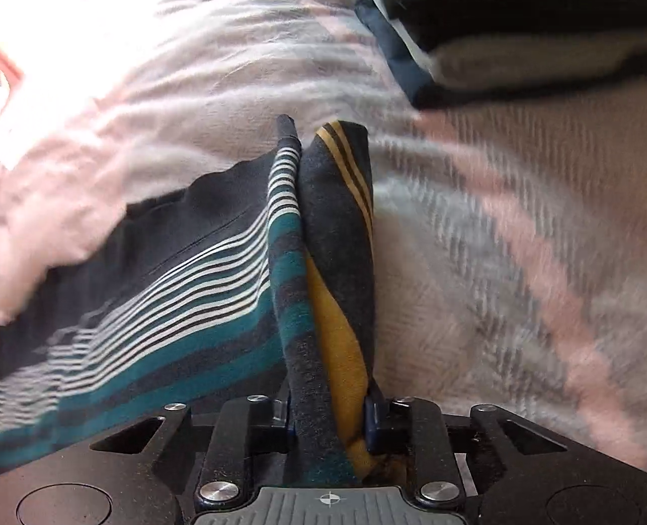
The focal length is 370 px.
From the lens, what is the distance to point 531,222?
7.28 inches

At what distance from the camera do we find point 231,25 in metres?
0.387

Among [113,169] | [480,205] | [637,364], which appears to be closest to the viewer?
[637,364]

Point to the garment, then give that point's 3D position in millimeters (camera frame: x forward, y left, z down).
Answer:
[139,297], at (224, 120, 21)

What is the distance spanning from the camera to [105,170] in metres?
0.333

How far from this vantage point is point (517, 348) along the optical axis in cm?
16.2

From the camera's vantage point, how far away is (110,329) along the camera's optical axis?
0.225 metres

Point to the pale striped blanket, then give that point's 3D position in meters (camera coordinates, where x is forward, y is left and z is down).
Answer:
[557, 257], at (0.173, -0.124, -0.005)

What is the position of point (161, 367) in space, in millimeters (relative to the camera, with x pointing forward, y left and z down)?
(194, 92, 58)

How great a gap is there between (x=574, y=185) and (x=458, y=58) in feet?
0.362

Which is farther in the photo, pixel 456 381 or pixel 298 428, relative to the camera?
pixel 456 381

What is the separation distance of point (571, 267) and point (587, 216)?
37mm

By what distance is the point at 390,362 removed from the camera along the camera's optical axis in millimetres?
176

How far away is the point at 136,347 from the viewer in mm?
206

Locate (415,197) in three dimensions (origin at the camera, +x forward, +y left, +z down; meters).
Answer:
(0.209, -0.053, -0.038)

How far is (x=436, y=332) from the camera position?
0.575ft

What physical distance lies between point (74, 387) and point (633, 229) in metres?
0.390

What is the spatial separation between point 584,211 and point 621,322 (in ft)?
0.222

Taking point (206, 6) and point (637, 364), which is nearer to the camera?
point (637, 364)
